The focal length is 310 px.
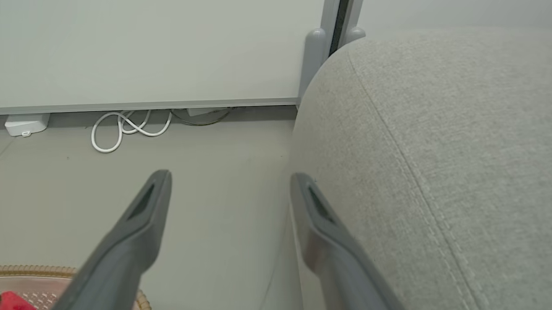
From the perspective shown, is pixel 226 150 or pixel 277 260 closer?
pixel 277 260

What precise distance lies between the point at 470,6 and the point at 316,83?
1.536 feet

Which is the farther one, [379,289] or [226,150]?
[226,150]

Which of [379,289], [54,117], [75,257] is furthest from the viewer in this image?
[54,117]

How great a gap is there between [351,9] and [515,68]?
0.413 meters

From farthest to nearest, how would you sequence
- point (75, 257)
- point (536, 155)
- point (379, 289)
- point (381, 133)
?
point (75, 257)
point (381, 133)
point (536, 155)
point (379, 289)

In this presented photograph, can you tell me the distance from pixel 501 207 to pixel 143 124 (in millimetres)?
736

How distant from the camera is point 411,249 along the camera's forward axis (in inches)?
6.98

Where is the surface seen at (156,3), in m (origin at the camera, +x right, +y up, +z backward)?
(-0.225, 0.287, -0.547)

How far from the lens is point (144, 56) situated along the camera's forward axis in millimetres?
611

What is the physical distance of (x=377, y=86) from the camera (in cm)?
27.7

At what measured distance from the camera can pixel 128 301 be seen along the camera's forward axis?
0.067 meters

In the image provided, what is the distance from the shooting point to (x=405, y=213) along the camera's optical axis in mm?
190

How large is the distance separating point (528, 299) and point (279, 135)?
630 millimetres

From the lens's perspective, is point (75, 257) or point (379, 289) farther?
point (75, 257)

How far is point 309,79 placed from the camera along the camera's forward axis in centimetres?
70.2

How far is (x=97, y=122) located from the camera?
72.8cm

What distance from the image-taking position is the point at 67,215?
0.528 meters

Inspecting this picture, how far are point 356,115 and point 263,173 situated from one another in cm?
40.2

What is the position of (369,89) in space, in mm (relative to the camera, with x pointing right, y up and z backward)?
(81, 58, -280)

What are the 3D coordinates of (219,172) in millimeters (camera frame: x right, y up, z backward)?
(-124, -38, -643)

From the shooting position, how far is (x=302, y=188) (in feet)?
0.313

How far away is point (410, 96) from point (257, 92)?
19.38 inches
